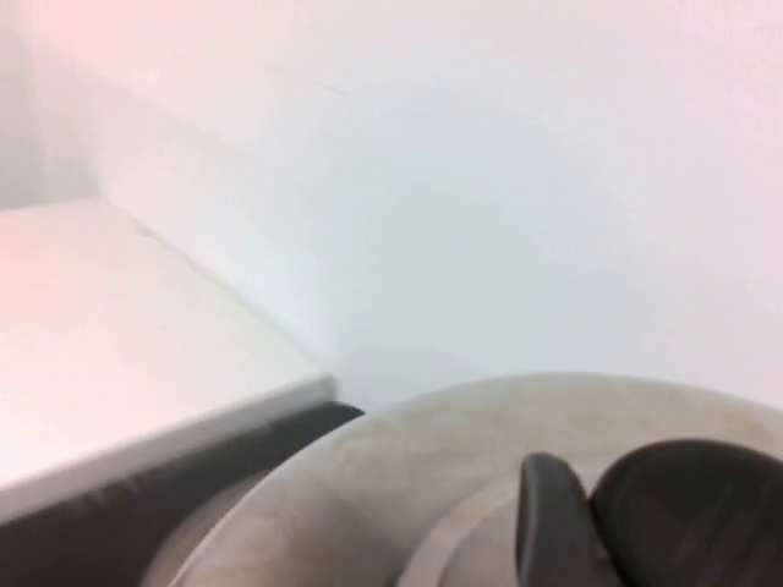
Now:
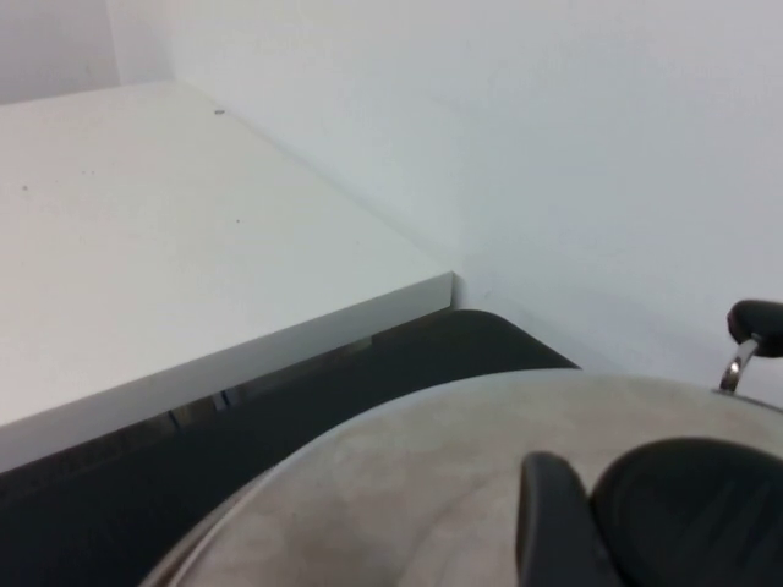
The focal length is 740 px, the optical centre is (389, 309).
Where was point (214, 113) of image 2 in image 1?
[138, 230]
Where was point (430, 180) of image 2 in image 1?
[313, 306]
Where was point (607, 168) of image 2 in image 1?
[426, 314]
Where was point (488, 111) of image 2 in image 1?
[353, 267]
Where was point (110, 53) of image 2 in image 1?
[42, 168]
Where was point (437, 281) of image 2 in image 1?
[317, 380]
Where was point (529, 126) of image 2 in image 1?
[378, 281]
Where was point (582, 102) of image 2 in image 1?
[410, 272]
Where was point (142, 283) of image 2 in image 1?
[89, 381]
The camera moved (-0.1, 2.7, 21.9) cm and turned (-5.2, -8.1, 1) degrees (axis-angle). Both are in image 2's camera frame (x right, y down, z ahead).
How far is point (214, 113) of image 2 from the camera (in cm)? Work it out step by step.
In image 1: (138, 230)
Lens distortion: small
Without the rotation = (138, 230) rotated by (5.2, 8.1, -1) degrees = (246, 169)
Disparity in y = 169 - 113 = 56 px
Pixels from centre = 169 - 309 = -140 px
Depth = (focal length * move down - pixels from centre * move ahead) / disparity = (740 * 2.7 - (-140) * 21.9) / 56 = (1998 - (-3066)) / 56 = 5064 / 56 = 90.4 cm
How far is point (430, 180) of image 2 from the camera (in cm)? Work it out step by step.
In image 1: (313, 306)
Lens distortion: small
Without the rotation = (313, 306) rotated by (5.2, 8.1, -1) degrees = (417, 239)
Disparity in y = 239 - 180 = 59 px
Pixels from centre = 239 - 309 = -70 px
Depth = (focal length * move down - pixels from centre * move ahead) / disparity = (740 * 2.7 - (-70) * 21.9) / 59 = (1998 - (-1533)) / 59 = 3531 / 59 = 59.8 cm
